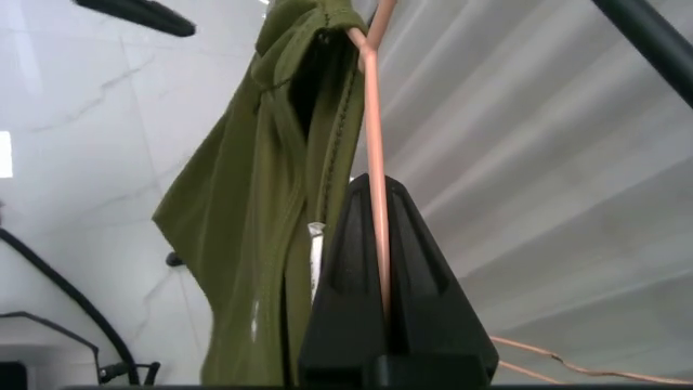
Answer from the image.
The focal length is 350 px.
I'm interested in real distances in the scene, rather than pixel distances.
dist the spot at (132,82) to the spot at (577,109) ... 1509 millimetres
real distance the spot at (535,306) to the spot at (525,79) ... 659 millimetres
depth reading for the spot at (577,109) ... 877 millimetres
